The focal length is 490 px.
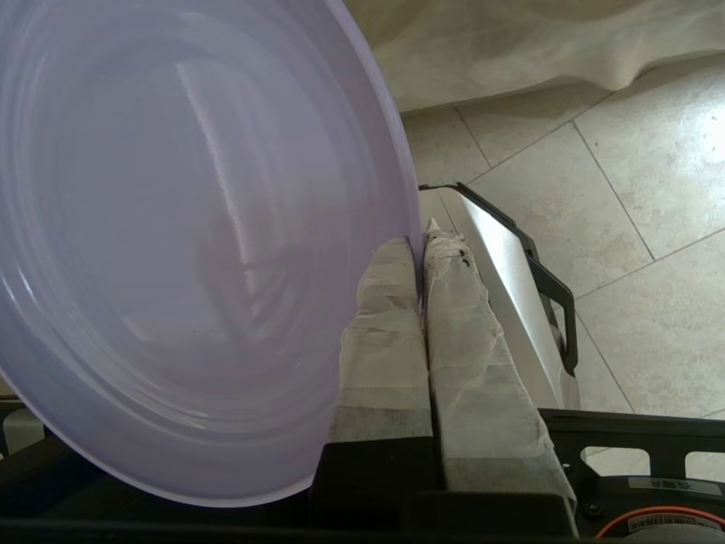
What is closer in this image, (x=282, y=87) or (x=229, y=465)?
(x=282, y=87)

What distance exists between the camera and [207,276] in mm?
198

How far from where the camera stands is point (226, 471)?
0.184m

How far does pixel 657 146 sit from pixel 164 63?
0.982 m

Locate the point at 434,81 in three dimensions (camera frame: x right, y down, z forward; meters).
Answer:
(0.099, -0.259, 0.661)

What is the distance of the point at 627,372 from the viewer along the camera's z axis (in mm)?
1005

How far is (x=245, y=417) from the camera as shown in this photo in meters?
0.194

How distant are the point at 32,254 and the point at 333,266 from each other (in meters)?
0.128

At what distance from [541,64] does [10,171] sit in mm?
563

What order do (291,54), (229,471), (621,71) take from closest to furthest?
(291,54)
(229,471)
(621,71)

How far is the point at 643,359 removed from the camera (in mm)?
988

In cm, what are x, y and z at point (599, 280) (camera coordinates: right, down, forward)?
(49.4, 1.8, 99.3)

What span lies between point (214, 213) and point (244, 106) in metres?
0.044

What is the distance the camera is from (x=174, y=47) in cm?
16.4

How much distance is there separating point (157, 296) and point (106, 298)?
2.2 cm

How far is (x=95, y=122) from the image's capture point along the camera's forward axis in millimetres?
184

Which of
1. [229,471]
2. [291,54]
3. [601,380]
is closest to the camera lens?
[291,54]

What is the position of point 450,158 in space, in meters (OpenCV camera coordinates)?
(0.195, -0.249, 1.063)

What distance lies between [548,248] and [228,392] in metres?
0.942

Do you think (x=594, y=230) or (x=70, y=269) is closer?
(x=70, y=269)

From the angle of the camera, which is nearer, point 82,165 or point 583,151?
point 82,165

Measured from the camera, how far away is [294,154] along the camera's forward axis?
0.164m

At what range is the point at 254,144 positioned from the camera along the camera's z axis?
0.560 ft
